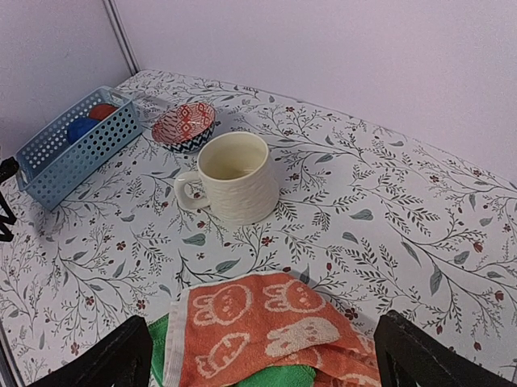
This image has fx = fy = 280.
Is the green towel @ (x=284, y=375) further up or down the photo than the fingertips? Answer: down
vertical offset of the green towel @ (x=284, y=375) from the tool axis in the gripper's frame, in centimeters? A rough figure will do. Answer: down: 13 cm
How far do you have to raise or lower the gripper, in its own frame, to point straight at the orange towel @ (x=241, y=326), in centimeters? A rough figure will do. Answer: down: 13 cm
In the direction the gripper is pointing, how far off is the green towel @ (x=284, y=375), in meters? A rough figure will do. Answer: around 0.05 m
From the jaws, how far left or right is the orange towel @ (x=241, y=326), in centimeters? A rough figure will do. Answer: left: 2 cm
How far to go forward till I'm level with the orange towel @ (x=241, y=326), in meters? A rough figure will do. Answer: around 0.10 m
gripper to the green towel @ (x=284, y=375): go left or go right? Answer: right
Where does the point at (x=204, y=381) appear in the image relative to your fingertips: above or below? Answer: below
